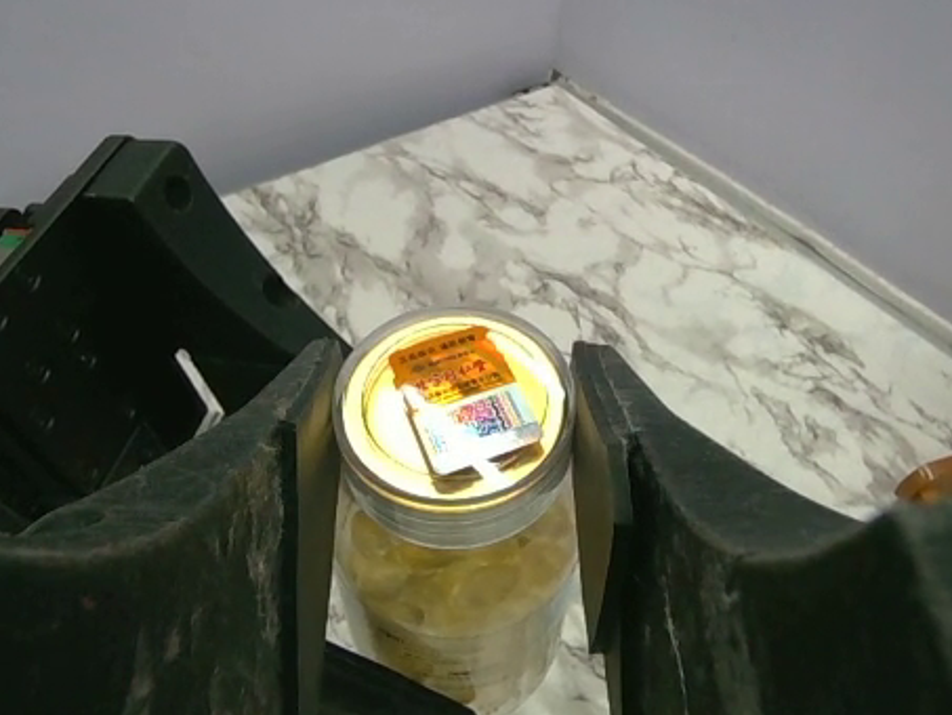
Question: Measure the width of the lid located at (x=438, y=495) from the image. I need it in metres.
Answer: 0.037 metres or so.

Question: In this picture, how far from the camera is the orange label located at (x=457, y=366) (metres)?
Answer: Roughly 0.138 metres.

